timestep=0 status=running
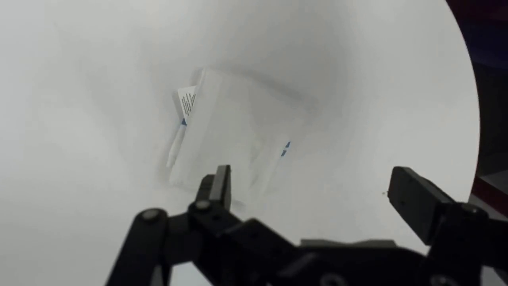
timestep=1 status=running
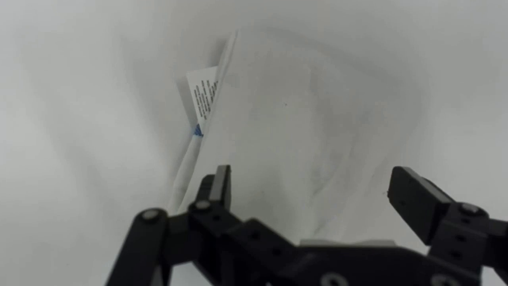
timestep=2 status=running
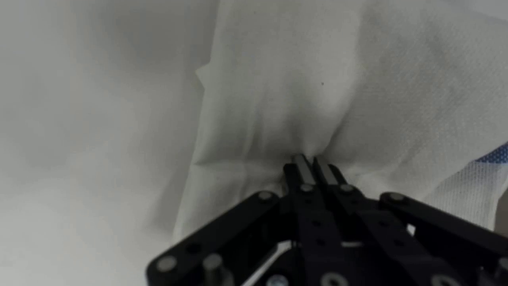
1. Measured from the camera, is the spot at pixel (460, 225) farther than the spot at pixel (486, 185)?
nope
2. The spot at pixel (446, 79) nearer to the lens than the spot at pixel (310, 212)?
nope
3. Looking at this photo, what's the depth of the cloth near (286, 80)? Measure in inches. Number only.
6.0
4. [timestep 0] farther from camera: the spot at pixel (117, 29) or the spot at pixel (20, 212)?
spot at pixel (20, 212)
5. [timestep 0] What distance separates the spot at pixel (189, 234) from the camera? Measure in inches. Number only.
4.3
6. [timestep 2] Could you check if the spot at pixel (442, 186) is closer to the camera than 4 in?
nope
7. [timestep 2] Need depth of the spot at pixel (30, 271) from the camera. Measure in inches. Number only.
7.8
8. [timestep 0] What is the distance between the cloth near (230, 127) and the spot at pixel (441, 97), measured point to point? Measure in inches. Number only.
12.0
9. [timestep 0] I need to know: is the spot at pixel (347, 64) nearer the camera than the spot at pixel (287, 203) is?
yep
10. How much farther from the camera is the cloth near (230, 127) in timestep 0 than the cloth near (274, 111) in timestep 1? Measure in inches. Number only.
6.8
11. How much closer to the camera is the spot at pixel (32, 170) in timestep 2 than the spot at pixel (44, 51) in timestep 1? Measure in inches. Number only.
2.0
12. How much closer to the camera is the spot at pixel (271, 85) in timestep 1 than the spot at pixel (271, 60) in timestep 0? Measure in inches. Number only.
5.9
